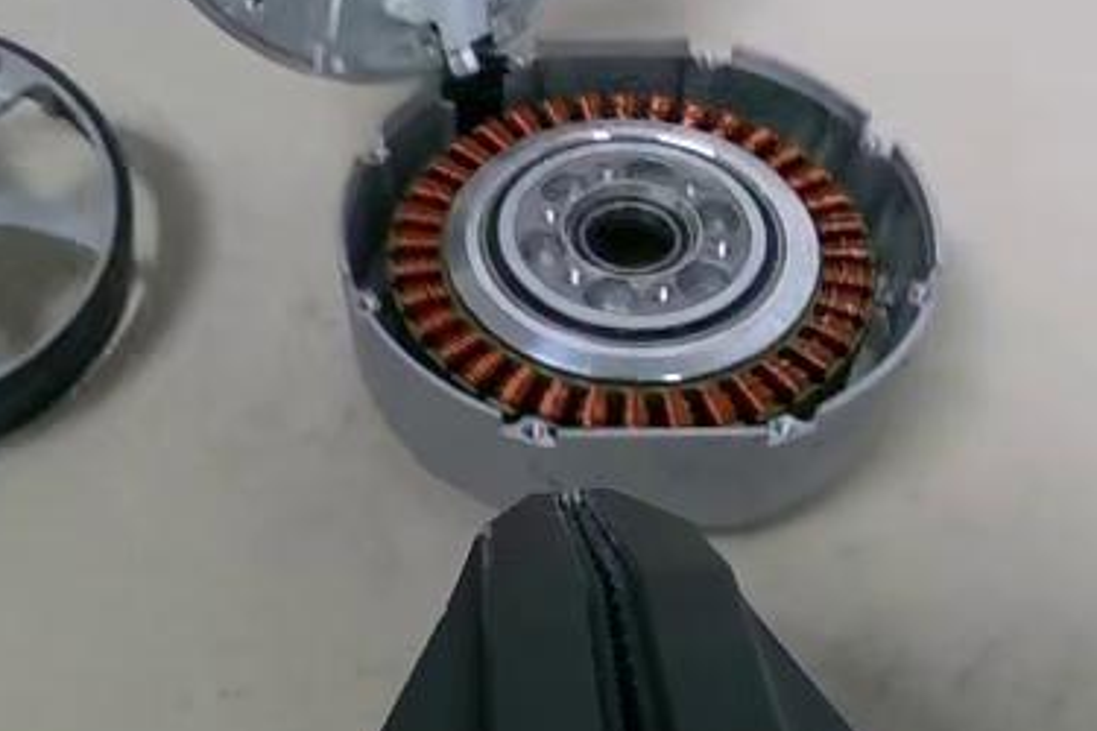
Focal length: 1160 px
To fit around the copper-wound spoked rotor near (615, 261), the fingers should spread 76 mm.
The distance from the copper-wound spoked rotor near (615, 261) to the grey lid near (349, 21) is 59 mm.
